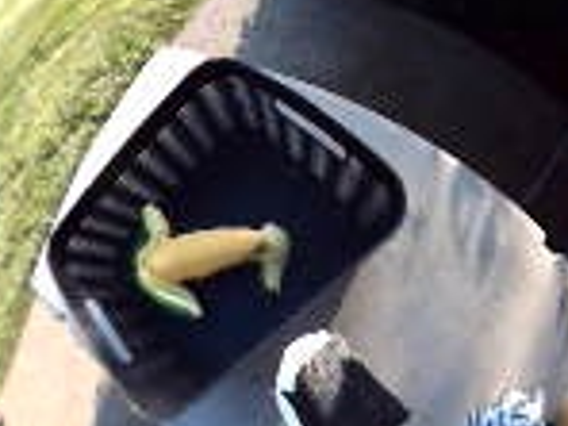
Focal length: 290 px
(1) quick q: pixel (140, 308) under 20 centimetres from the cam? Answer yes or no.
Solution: no
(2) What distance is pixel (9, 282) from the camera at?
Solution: ~109.1 centimetres
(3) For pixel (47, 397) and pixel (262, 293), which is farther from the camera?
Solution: pixel (47, 397)
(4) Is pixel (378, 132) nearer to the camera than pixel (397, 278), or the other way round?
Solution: pixel (397, 278)
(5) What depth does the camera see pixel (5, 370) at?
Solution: ~96.2 centimetres
